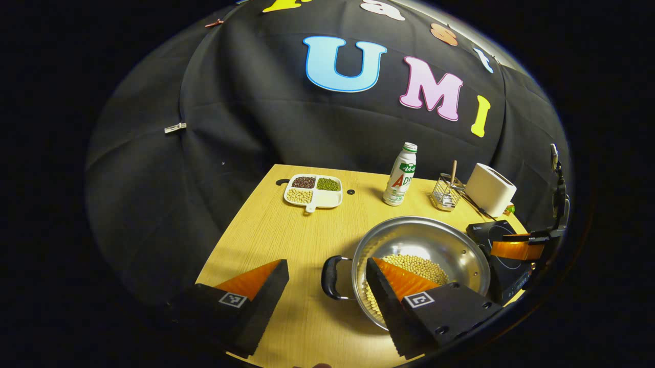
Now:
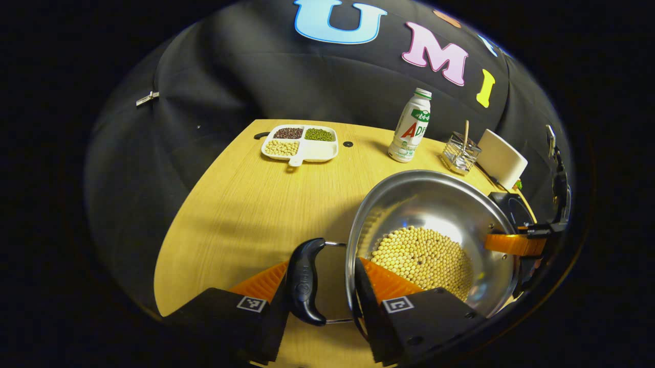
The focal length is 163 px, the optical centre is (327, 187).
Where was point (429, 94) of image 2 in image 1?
[414, 148]
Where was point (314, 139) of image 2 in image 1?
[324, 189]
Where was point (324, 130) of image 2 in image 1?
[332, 180]
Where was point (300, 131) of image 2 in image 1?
[313, 180]
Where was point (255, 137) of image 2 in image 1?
[276, 182]
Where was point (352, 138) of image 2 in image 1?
[354, 186]
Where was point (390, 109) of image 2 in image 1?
[389, 154]
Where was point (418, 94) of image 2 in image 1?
[405, 149]
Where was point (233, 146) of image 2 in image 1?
[259, 190]
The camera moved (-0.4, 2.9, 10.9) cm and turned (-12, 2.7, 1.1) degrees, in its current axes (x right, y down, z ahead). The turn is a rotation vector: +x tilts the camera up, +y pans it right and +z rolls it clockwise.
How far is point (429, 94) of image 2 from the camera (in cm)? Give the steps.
Match in image 1: (414, 148)
Lens distortion: too large to triangulate
Depth ~ 24.1 cm
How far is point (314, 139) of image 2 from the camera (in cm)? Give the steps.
Match in image 1: (324, 189)
Lens distortion: too large to triangulate
Depth ~ 35.8 cm
